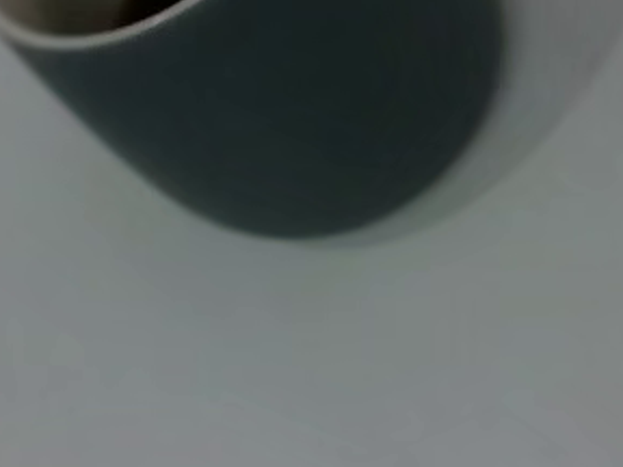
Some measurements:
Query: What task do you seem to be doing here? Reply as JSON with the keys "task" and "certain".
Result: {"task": "possibly approaching or handling a dark grey cup", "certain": false}
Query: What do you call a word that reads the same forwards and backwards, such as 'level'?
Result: It is called a palindrome.
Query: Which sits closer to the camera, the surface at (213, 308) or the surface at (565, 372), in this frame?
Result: the surface at (565, 372)
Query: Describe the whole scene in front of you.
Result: A dark grey cup-like vessel with a pale rim is at the top of the view, partly cut off by the edge. It is against a plain light grey surface, with a soft shadow to its right. The picture is blurry, and the rest of the surface looks empty.
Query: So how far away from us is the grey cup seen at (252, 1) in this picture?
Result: 22.7 centimetres
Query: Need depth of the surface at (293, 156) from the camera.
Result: 26.1 centimetres
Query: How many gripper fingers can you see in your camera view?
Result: None are visible
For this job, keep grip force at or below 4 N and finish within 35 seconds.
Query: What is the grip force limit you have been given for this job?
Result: 4 N
